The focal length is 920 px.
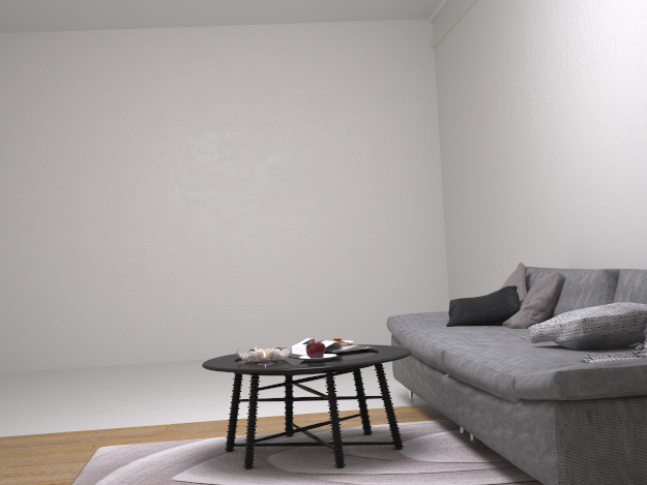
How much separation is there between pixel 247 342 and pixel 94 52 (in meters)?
3.15

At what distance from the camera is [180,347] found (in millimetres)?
8805

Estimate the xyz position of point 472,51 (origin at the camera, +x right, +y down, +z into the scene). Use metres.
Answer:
(1.25, -1.61, 7.72)

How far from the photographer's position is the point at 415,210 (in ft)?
29.7

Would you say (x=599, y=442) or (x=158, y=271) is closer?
(x=599, y=442)

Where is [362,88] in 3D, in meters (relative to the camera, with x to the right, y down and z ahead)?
(0.39, -1.52, 9.05)

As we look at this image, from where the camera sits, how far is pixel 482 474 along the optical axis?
3509 millimetres

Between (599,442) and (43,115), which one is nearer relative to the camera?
(599,442)

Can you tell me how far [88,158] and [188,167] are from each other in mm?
951

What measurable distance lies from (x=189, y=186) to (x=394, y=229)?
6.69 feet

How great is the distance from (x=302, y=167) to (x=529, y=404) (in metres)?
6.14

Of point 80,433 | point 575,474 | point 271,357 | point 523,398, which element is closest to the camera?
point 575,474

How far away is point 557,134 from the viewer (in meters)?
5.84

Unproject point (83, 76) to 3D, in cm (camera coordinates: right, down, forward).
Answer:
(-229, -159, 879)

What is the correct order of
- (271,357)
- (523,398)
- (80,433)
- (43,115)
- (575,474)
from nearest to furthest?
(575,474) → (523,398) → (271,357) → (80,433) → (43,115)

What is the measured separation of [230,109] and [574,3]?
13.8 feet

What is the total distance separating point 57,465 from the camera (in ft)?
13.8

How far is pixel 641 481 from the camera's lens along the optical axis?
2.78m

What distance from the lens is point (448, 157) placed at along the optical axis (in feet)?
28.7

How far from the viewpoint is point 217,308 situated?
8.85 meters

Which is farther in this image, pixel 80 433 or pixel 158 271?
pixel 158 271

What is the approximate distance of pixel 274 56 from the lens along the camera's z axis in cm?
897

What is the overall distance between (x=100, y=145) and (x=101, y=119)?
248mm
